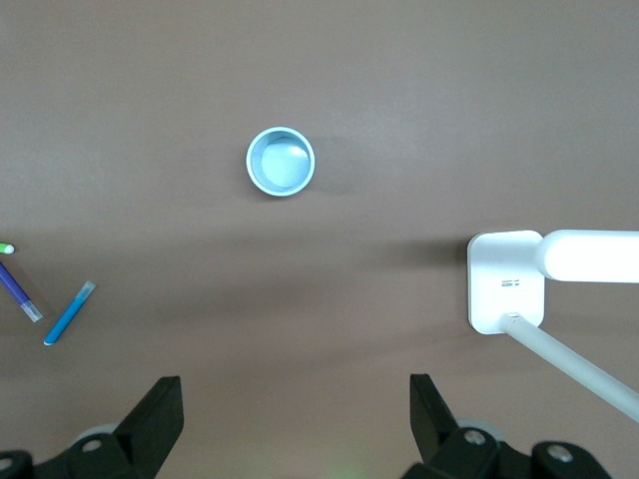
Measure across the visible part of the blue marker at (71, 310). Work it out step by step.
True size ≈ 13.1 cm
Opposite edges: (46, 344), (92, 282)
Size in the image = √((92 − 46)² + (344 − 282)²) = 77 px
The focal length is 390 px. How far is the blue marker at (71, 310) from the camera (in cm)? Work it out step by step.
Depth = focal length × true size / size in the image = 390 × 13.1 / 77 = 66.4 cm
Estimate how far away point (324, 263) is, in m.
0.629
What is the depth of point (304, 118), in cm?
59.2
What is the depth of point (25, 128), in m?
0.597
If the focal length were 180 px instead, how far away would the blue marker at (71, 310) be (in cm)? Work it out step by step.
Depth = focal length × true size / size in the image = 180 × 13.1 / 77 = 30.6 cm
